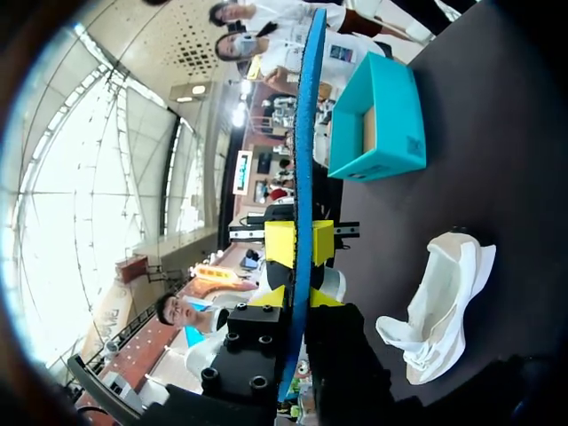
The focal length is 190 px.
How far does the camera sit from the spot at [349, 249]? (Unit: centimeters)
76.8
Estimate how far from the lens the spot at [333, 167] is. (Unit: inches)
26.5
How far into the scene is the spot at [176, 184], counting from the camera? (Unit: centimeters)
566.4
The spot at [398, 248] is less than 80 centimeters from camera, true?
yes
